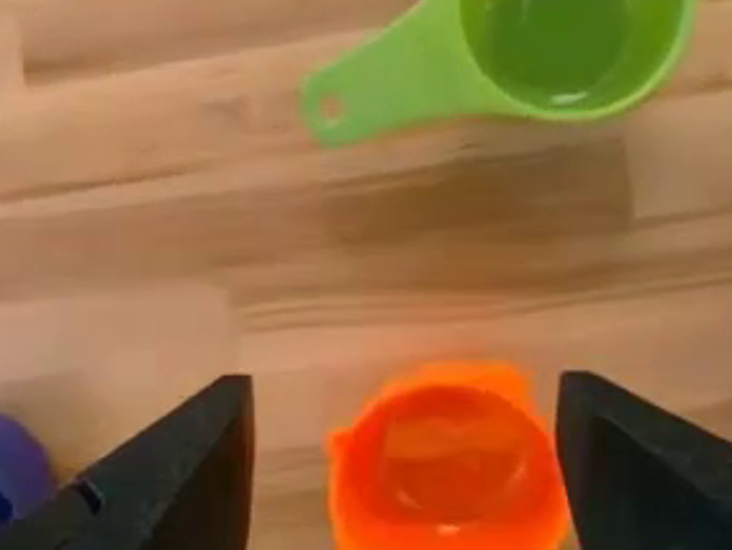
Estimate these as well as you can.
depth of the spot at (152, 232)
Roughly 14.0 in from the viewpoint.
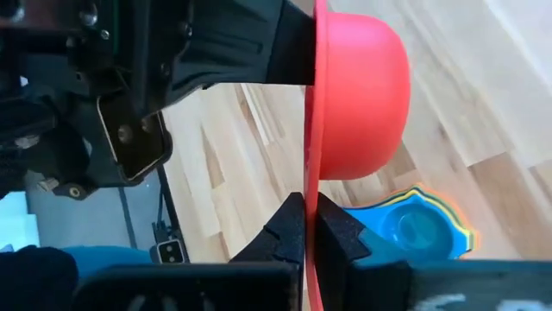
depth of the spot at (184, 57)
Roughly 3.8 in from the viewpoint.
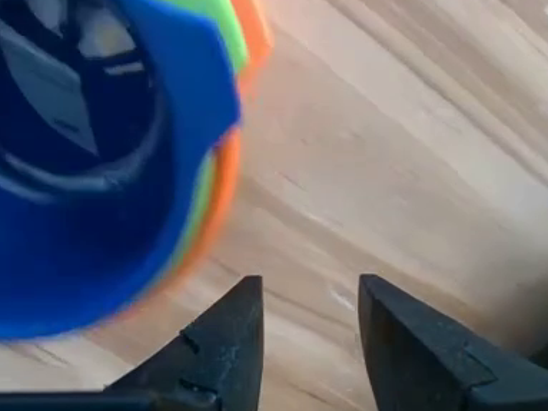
depth of the spot at (60, 327)
Roughly 3.3 in from the viewpoint.
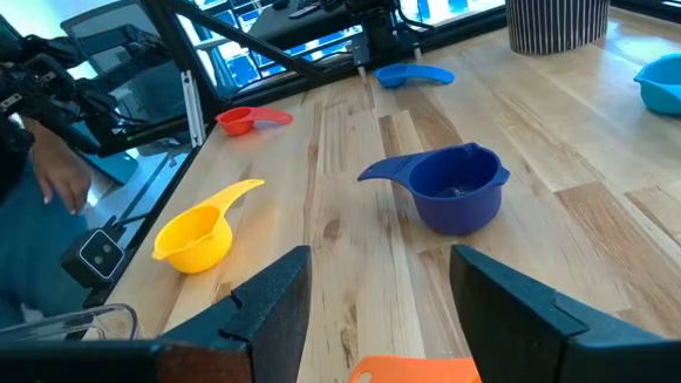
depth of the spot at (403, 350)
Roughly 9.8 in from the viewpoint.
